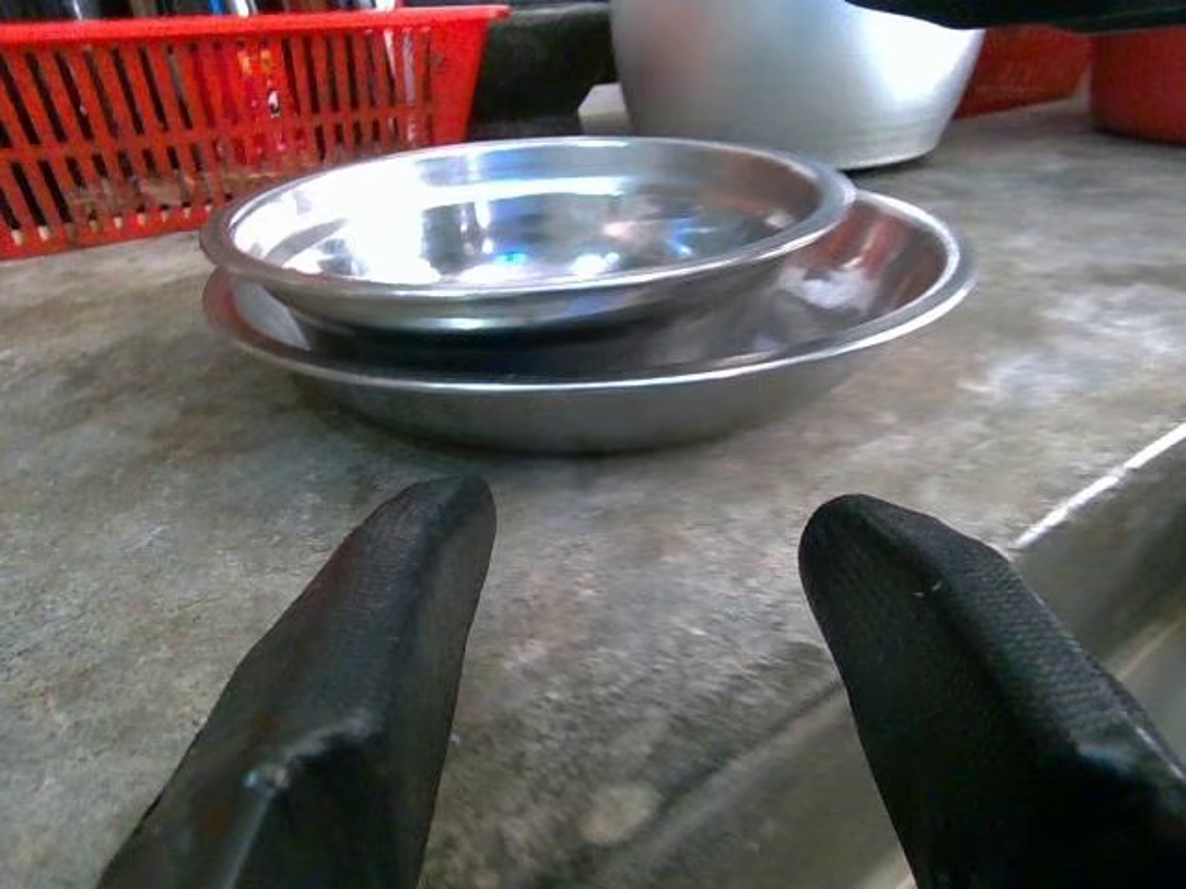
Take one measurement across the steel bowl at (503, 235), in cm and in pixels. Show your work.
True span: about 12.9 cm
Edge pixels: (206, 250), (838, 220)
Apparent span = sqrt((838 - 206)^2 + (250 - 220)^2) = 633 px
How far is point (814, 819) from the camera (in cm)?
12.2
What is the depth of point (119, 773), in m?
0.096
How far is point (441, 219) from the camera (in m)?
0.218
